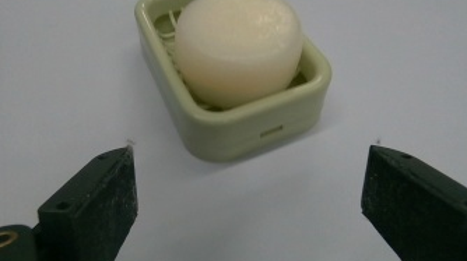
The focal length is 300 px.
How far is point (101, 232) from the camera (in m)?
0.075
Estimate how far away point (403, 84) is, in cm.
19.8
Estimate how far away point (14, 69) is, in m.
0.210
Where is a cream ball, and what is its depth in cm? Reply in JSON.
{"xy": [239, 36], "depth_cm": 14.5}
